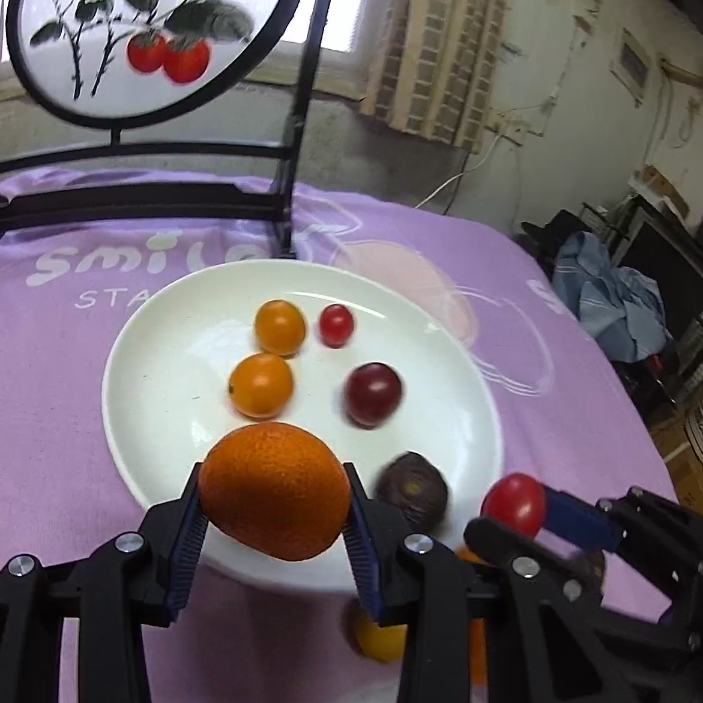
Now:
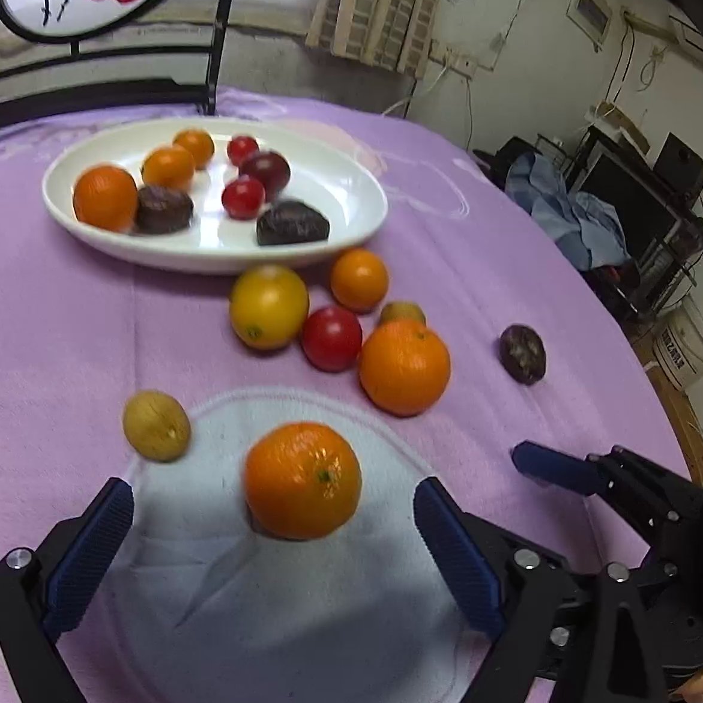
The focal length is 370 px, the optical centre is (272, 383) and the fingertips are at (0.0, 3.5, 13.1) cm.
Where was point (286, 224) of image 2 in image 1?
[409, 504]
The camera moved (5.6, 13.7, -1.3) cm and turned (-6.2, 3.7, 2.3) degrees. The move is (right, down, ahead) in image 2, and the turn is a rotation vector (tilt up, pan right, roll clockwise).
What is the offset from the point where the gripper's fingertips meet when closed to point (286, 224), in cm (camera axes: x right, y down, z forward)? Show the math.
Same point in image 1: (409, 504)
Lens distortion: too large to triangulate
Estimated depth ≈ 20.3 cm
Right of the camera ≈ 0.8 cm
Down from the camera ≈ -9.3 cm
From the fingertips = (right, down, depth) - fingertips = (0.8, -9.3, 20.3) - (0.0, 3.5, 13.1) = (0.8, -12.8, 7.2) cm
Would the fingertips close on that exact spot? no
